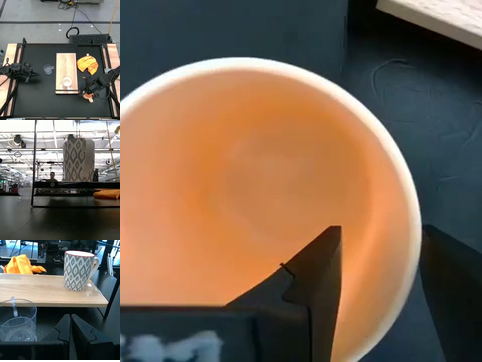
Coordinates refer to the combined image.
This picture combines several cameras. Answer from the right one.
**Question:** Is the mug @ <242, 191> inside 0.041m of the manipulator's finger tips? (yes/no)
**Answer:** No.

